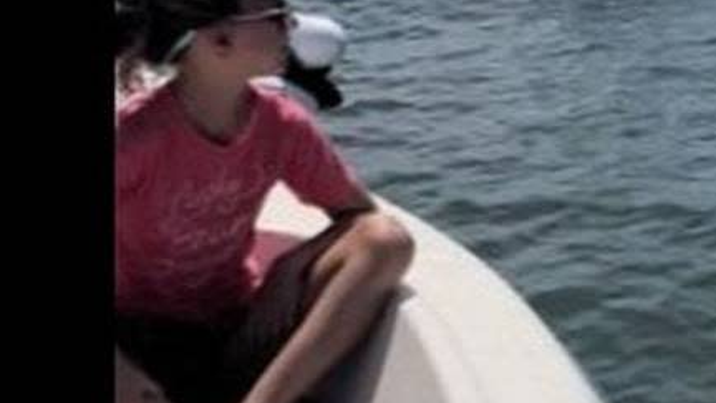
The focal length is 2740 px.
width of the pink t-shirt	0.36m
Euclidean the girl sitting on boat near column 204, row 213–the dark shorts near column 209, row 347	0.21m
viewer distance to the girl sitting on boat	3.76m
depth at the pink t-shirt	3.75m
